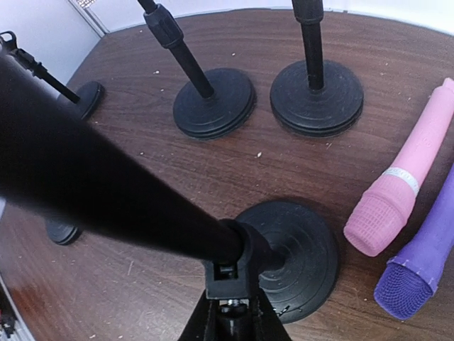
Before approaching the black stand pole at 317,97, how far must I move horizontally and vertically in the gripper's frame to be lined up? The alignment correction needed for the black stand pole at 317,97 in the end effector's frame is 3.5 inches right and 2.4 inches up.
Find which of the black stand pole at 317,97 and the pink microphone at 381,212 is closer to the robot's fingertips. Go with the pink microphone.
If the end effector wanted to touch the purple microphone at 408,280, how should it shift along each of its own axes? You'd move 5.0 inches right, 1.5 inches down and 0.8 inches forward.
